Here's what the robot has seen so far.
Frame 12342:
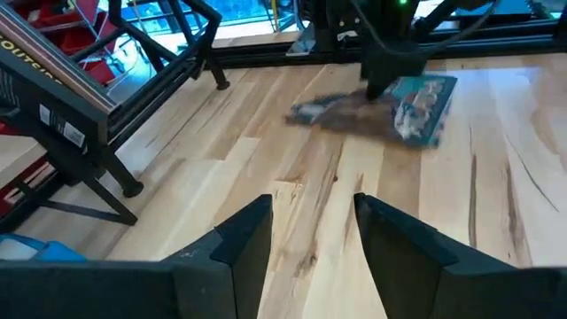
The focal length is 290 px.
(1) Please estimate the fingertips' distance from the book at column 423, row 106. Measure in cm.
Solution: 35.7
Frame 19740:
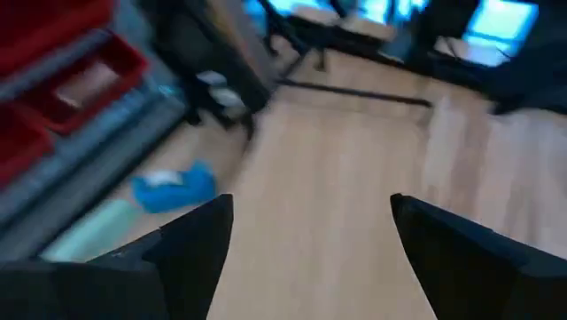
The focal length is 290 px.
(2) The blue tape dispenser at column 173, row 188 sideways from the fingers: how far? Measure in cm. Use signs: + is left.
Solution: +18.1
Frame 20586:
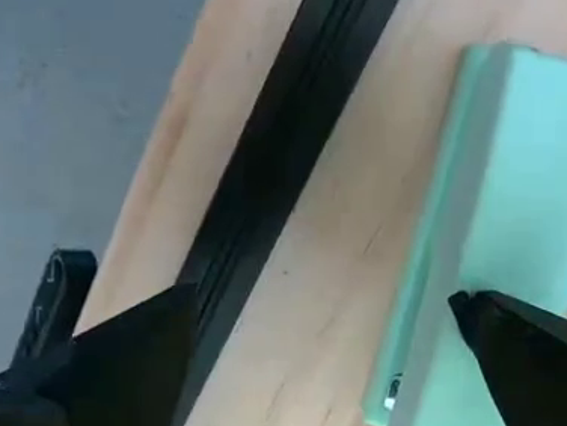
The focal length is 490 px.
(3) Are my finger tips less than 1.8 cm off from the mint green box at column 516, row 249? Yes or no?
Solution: No
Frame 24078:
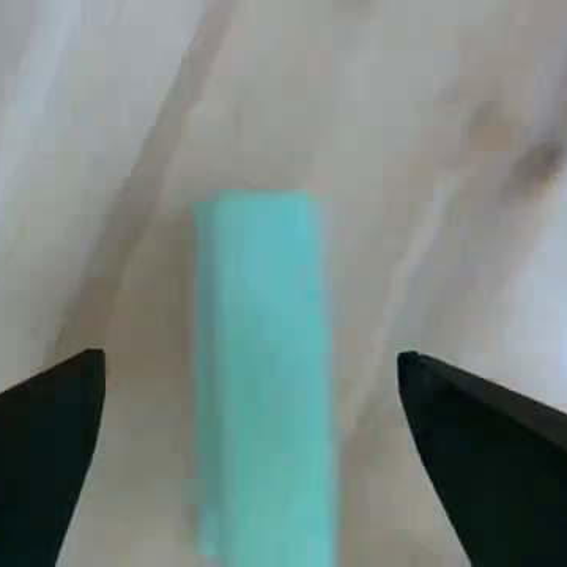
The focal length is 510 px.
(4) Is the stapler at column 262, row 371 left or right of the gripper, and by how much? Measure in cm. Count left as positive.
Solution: -0.7
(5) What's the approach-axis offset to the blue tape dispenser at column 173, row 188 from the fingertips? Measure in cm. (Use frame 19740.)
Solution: 29.4
